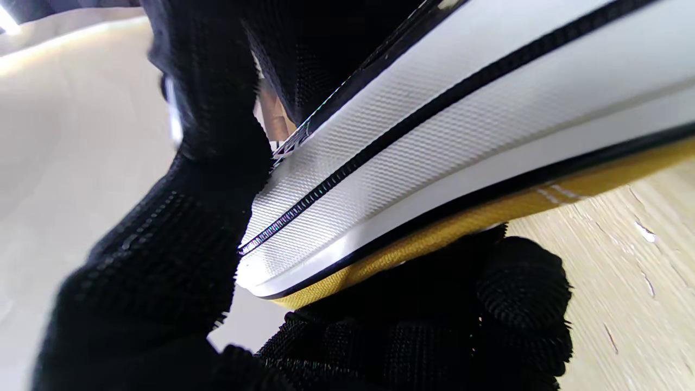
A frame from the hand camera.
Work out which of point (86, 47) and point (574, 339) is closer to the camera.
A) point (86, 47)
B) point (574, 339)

B

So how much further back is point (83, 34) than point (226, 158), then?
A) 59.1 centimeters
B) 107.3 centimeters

A

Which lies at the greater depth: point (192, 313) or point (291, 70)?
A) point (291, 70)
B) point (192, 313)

A

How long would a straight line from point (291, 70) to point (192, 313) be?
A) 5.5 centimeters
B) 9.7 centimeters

B

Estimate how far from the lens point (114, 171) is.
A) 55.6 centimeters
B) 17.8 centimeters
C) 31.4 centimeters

A

